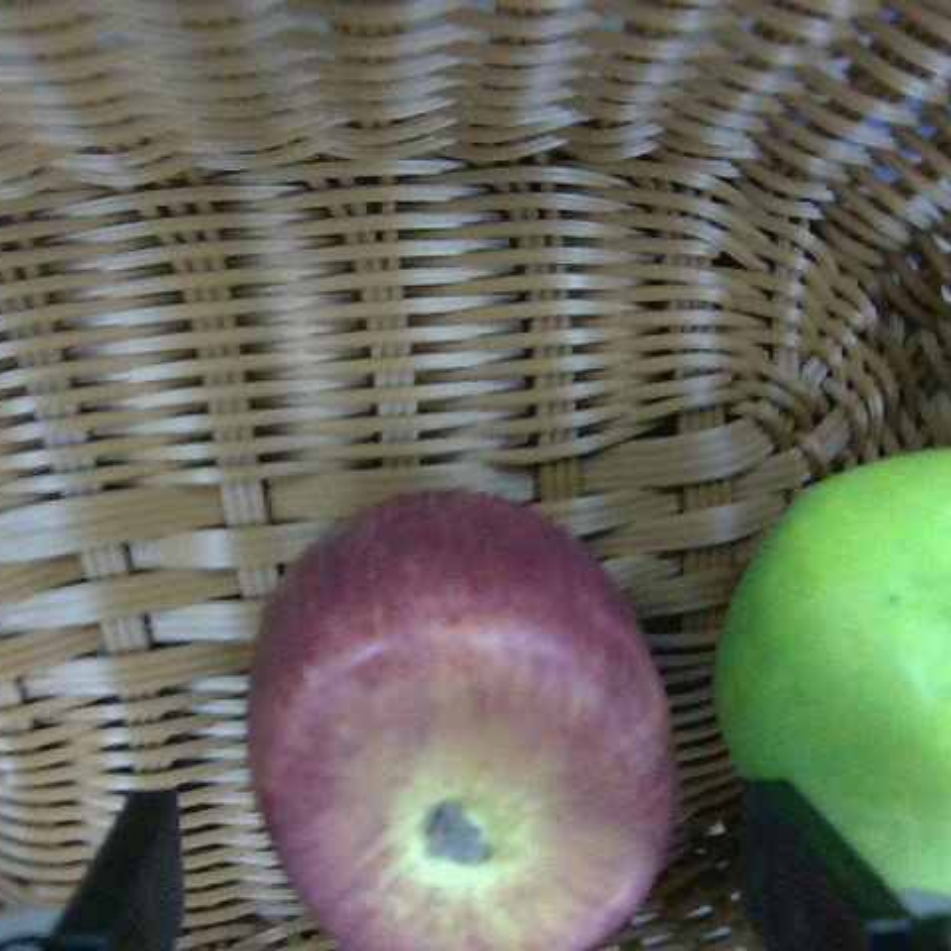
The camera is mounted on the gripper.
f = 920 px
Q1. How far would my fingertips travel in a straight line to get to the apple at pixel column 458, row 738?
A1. 3.0cm.

